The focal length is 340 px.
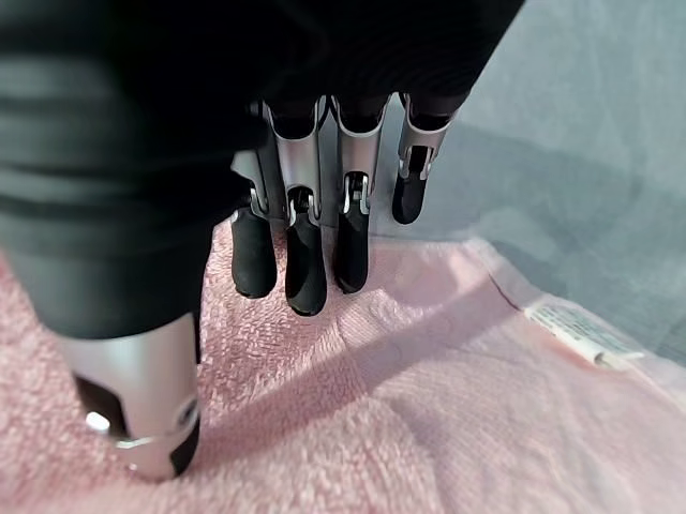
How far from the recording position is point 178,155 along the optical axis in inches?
1.92

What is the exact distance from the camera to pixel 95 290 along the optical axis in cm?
6.1

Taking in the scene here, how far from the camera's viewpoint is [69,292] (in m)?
0.062

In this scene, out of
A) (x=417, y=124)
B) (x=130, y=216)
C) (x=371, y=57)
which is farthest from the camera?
(x=417, y=124)

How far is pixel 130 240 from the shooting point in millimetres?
52

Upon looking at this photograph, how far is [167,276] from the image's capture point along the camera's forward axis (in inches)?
2.39

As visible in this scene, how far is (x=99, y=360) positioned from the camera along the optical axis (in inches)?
2.62

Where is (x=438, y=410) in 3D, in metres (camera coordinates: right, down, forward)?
(0.036, 0.044, 0.109)

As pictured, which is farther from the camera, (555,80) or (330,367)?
(555,80)

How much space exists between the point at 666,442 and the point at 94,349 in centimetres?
16.8

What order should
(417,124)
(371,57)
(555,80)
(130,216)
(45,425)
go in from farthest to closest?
(555,80) > (417,124) > (45,425) > (371,57) > (130,216)

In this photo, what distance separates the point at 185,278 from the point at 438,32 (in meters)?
0.073

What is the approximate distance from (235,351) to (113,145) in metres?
0.085

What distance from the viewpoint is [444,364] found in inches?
5.10

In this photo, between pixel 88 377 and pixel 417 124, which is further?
pixel 417 124

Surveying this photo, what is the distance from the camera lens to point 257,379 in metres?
0.110

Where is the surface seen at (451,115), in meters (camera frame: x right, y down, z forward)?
(0.046, -0.058, 0.124)

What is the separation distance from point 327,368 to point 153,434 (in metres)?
0.056

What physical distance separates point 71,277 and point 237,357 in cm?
6.3

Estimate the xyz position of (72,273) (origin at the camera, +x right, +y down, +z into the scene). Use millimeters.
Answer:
(-45, 0, 60)

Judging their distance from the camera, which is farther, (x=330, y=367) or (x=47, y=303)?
(x=330, y=367)

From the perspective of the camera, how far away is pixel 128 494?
0.087m

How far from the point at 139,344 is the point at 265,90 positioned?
0.176ft
